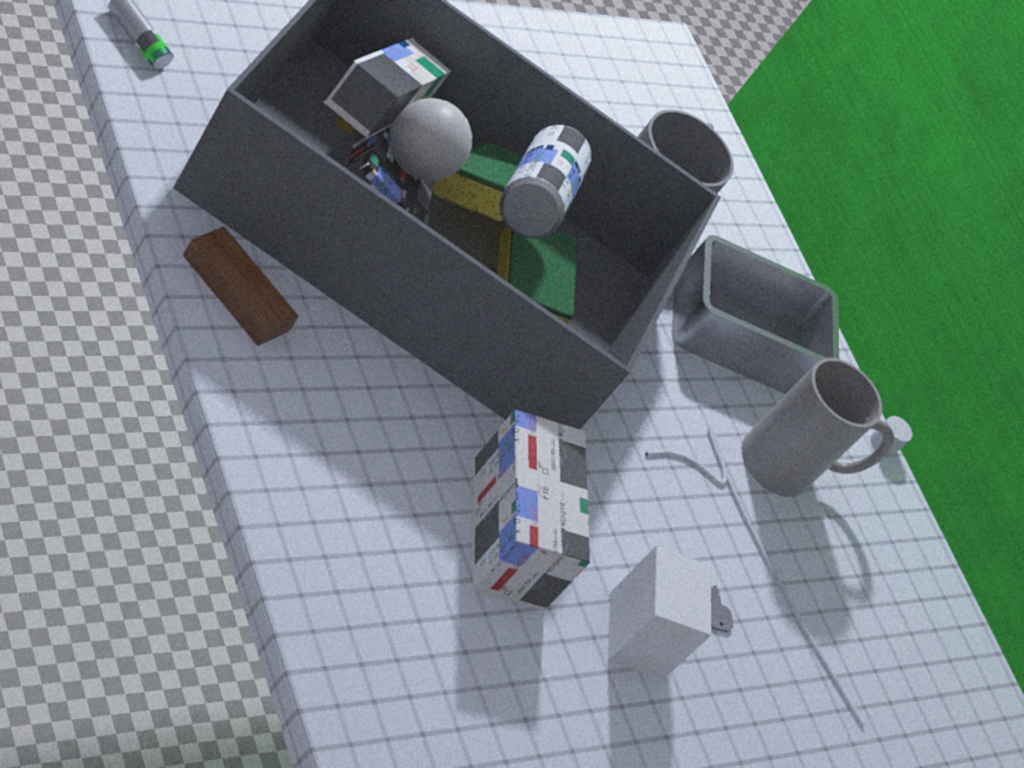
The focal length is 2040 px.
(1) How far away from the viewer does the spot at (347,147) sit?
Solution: Looks like 1.76 metres.
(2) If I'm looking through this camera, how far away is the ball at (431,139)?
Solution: It's 1.63 metres away.
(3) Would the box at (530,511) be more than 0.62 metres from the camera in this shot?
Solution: Yes
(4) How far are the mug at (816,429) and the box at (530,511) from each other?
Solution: That's roughly 0.31 metres.
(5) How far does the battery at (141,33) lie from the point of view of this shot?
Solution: Its depth is about 1.70 metres.
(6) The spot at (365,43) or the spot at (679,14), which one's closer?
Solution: Pretty sure it's the spot at (365,43).
